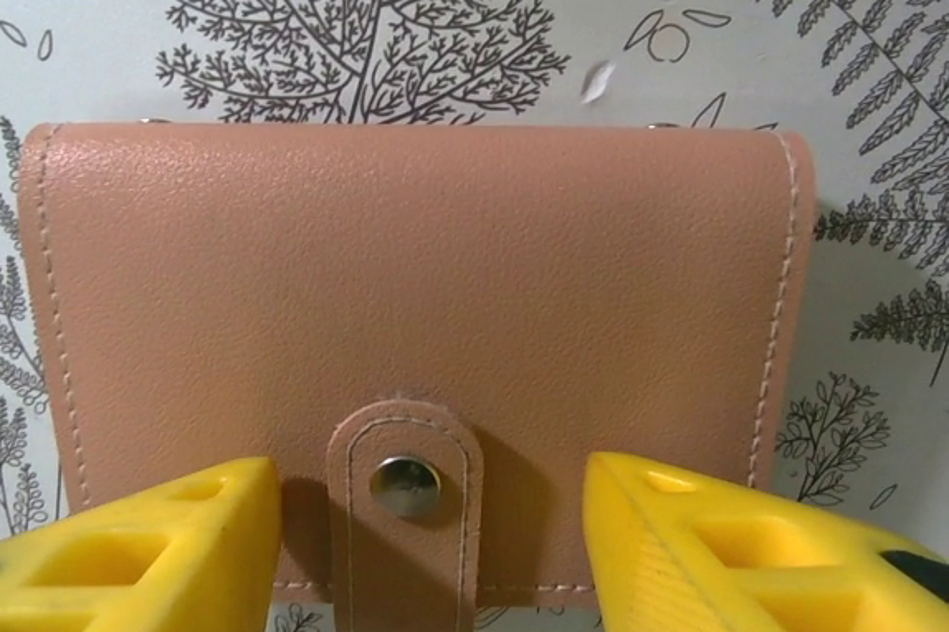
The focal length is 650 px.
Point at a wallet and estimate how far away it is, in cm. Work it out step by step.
Pixel: (422, 315)
Edges: (46, 376), (782, 383)
Apparent size = √((782 - 46)² + (383 - 376)²) = 736 px
Physical size ≈ 10.3 cm
Depth = focal length · physical size / apparent size = 650 · 10.3 / 736 = 9.1 cm
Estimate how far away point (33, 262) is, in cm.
8.7
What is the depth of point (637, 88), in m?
0.099
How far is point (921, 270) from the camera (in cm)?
10.2
